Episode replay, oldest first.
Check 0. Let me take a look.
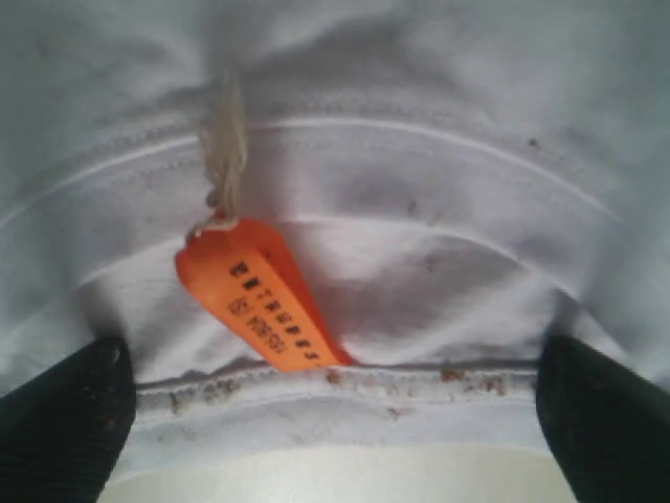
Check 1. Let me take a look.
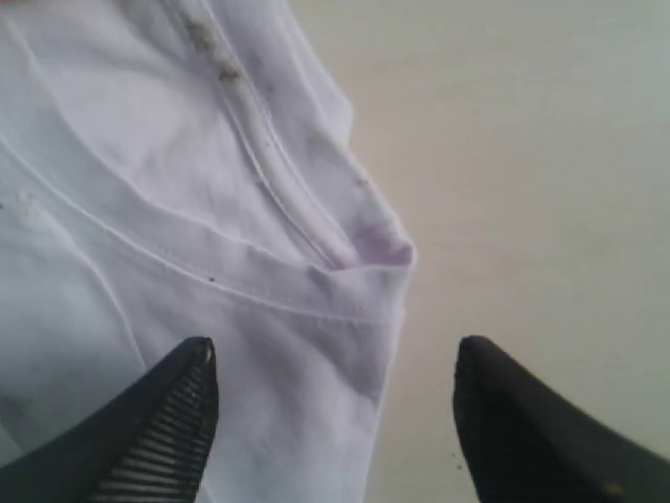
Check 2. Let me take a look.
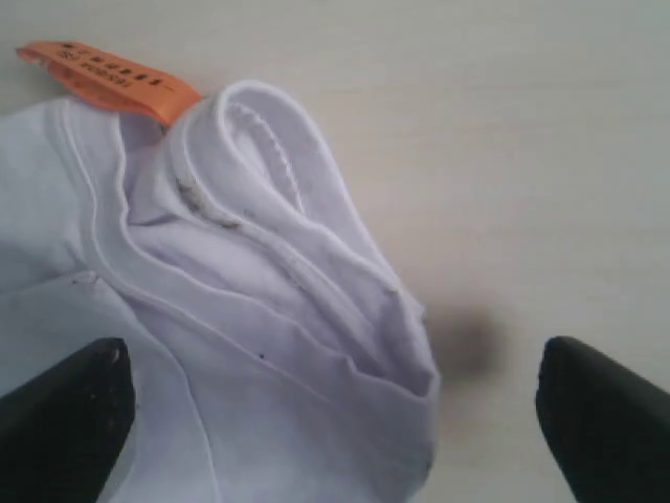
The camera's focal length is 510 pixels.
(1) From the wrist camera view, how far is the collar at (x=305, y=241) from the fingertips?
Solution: The collar at (x=305, y=241) sits 0.034 m from the gripper's fingertips.
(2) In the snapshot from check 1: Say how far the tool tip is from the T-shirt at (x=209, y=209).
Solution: The T-shirt at (x=209, y=209) is located 0.064 m from the end effector's fingertips.
